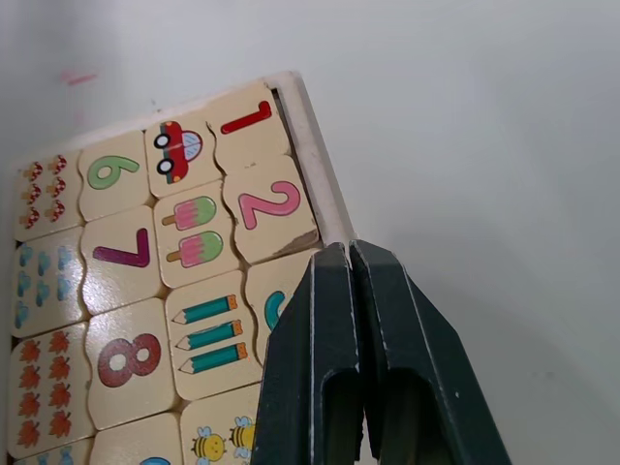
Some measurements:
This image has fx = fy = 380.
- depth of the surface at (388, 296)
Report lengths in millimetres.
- 70mm or so.
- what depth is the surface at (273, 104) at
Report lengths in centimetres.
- Looks like 14.9cm.
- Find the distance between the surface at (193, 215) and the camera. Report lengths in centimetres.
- It's roughly 13.5cm from the lens.
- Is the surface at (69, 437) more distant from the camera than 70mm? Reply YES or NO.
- YES
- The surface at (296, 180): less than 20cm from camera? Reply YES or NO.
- YES
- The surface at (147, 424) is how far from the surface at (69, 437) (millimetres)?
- About 25mm.
